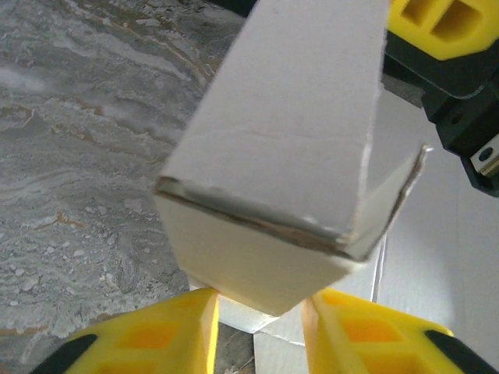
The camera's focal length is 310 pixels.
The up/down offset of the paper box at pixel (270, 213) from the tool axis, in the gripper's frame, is 5 centimetres up.
